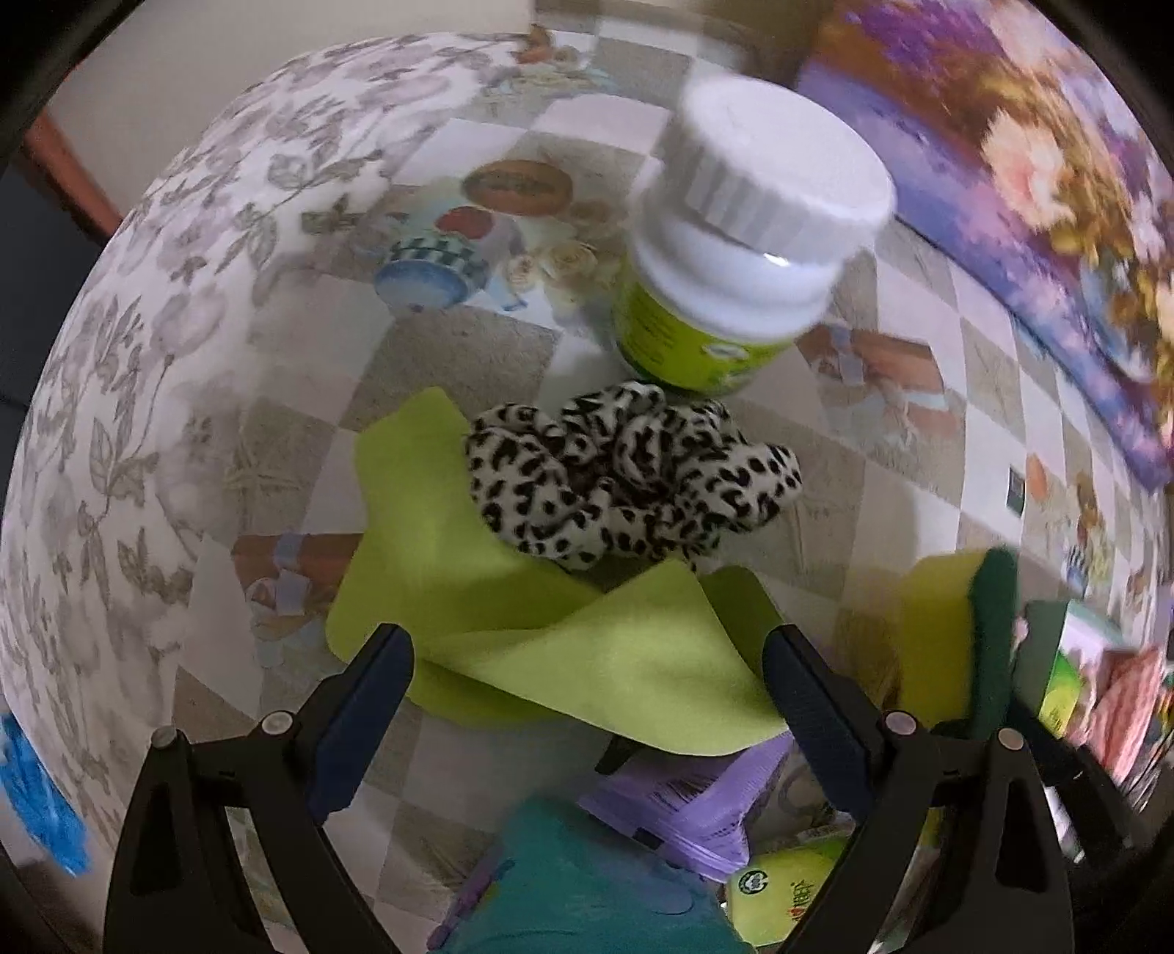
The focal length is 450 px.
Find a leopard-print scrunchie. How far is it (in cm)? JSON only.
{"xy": [629, 475], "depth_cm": 12.3}
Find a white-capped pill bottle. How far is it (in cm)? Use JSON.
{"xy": [768, 194], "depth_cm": 5.9}
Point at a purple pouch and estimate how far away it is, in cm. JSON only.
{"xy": [682, 806], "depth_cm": 9.9}
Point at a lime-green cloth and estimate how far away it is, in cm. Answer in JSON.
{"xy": [629, 650], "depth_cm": 9.4}
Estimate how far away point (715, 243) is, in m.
0.08
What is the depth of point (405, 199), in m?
0.17
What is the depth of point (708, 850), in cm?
10.2
